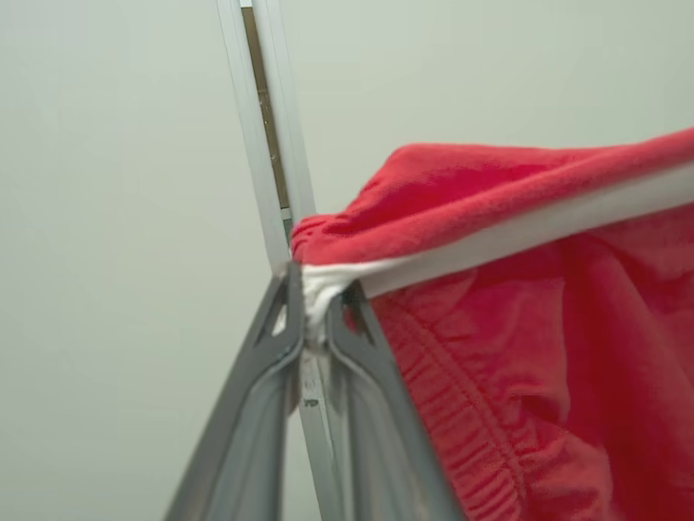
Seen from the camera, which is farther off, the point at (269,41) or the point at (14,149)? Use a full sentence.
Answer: Depth comparison of the point at (269,41) and the point at (14,149): the farther is the point at (269,41).
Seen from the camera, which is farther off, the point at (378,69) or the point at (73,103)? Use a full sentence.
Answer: Depth comparison of the point at (378,69) and the point at (73,103): the farther is the point at (378,69).
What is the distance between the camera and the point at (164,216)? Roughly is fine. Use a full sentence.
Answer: The estimated depth of the point at (164,216) from the camera is 59 centimeters.
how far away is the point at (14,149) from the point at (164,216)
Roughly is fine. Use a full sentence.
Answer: The 3D distance between the point at (164,216) and the point at (14,149) comes to 20 centimeters.
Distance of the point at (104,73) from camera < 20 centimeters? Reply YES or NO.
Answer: NO
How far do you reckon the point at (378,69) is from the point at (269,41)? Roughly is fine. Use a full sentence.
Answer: The distance of the point at (378,69) from the point at (269,41) is about 17 centimeters.
